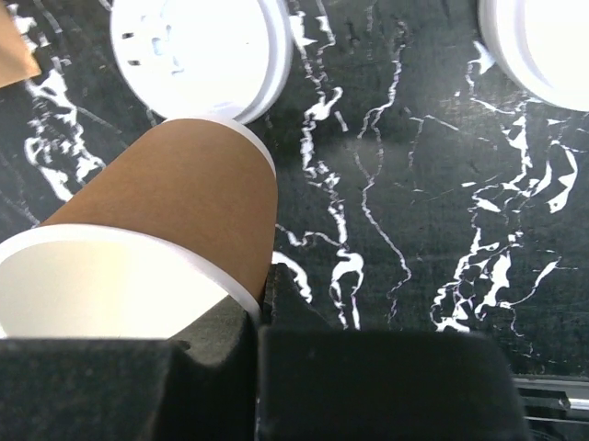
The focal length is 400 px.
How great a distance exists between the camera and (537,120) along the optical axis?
18.8 centimetres

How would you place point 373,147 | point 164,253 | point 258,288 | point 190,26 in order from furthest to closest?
point 373,147
point 190,26
point 258,288
point 164,253

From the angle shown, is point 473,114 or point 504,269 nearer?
point 473,114

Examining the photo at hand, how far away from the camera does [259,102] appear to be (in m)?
0.203

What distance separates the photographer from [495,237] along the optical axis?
0.734ft

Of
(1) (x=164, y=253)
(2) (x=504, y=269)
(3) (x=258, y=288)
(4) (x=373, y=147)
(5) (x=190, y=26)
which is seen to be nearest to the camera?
(1) (x=164, y=253)

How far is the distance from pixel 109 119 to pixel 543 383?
1.088 ft

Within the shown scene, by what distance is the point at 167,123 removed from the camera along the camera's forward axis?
15.2 centimetres

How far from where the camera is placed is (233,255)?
0.100 meters

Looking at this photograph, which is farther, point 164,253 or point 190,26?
point 190,26

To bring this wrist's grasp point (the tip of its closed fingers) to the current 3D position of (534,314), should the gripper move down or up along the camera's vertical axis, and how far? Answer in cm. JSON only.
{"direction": "down", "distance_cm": 3.8}

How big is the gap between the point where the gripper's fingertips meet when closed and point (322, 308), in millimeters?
142

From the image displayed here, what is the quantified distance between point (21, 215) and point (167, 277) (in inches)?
8.69

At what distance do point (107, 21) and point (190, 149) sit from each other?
132mm

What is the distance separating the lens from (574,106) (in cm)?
15.4

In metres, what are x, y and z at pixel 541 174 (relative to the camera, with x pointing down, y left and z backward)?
(-0.023, -0.123, -0.200)

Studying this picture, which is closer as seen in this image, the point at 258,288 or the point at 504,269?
the point at 258,288

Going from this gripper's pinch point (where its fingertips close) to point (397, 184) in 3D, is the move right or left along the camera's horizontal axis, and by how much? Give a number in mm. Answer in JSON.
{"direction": "right", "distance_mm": 67}

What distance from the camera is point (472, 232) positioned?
0.225m

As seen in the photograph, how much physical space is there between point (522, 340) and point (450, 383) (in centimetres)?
27.0

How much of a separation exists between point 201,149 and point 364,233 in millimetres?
135

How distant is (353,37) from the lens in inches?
7.37

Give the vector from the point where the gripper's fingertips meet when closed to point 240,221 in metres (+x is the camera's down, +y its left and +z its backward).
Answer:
(-0.019, 0.005, 0.035)

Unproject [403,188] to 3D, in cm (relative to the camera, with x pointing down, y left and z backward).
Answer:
(-1.7, -6.0, -22.1)

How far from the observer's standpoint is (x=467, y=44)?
178 mm

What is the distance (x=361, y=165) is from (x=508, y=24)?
3.72 inches

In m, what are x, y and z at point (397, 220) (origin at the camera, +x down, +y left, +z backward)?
(0.000, -0.059, -0.231)
